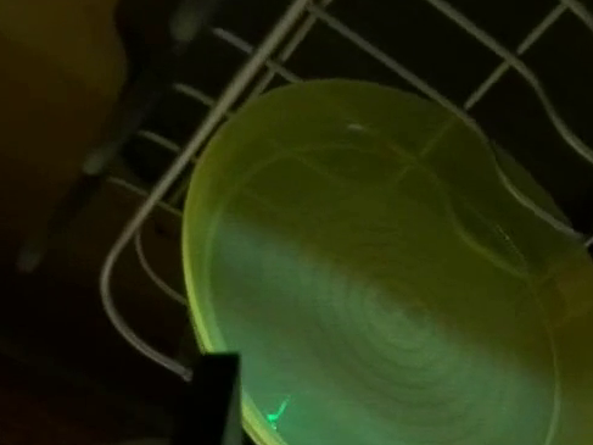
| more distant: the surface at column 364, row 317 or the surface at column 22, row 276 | The surface at column 22, row 276. |
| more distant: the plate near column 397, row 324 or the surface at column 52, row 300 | The surface at column 52, row 300. |
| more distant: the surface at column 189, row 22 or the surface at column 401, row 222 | The surface at column 401, row 222. |
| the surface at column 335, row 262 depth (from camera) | 12.9 in. |
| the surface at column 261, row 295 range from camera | 11.9 in. |
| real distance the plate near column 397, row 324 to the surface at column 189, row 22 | 5.0 in. |
